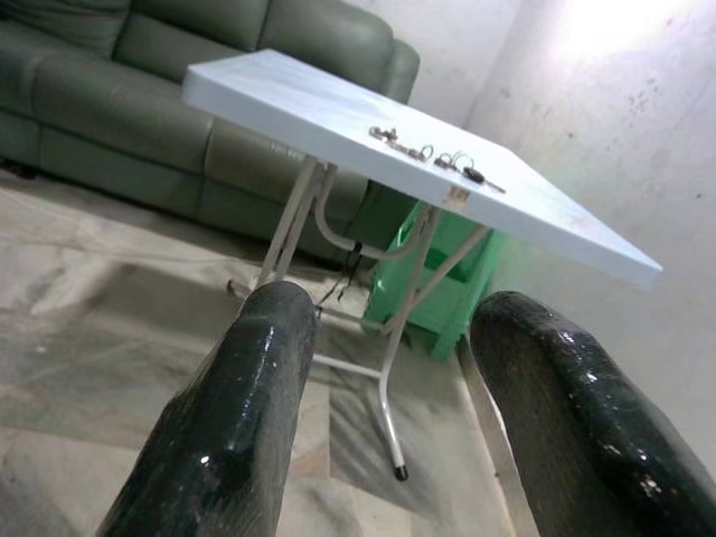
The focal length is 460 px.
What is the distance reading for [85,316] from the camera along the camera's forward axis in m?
1.09

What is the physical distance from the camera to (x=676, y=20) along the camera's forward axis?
3.792ft

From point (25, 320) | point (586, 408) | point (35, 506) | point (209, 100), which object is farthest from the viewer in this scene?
point (25, 320)

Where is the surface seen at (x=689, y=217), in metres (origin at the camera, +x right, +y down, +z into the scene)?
(0.665, -0.106, 0.927)

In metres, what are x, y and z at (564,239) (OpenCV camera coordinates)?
(0.295, -0.043, 0.669)

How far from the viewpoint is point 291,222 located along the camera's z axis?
3.280ft

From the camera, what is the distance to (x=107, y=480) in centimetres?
82.9

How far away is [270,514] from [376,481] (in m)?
1.07

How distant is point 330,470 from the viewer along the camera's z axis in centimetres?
101.0

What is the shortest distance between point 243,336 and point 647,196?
3.961 feet

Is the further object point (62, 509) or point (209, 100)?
point (62, 509)

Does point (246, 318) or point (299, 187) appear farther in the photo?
point (299, 187)

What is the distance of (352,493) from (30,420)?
653 millimetres

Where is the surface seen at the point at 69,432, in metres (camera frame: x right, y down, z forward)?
(-0.562, 0.312, 0.866)

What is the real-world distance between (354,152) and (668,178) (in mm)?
815

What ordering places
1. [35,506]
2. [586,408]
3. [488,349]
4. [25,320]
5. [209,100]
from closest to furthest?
[586,408] < [488,349] < [209,100] < [35,506] < [25,320]

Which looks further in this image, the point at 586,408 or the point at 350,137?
the point at 350,137

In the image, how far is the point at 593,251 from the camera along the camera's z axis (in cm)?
68.1

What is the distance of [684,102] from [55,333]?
1524 millimetres

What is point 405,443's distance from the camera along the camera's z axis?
1165mm

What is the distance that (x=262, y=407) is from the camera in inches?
2.40

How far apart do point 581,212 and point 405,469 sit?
2.270 feet

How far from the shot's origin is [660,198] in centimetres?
101.6
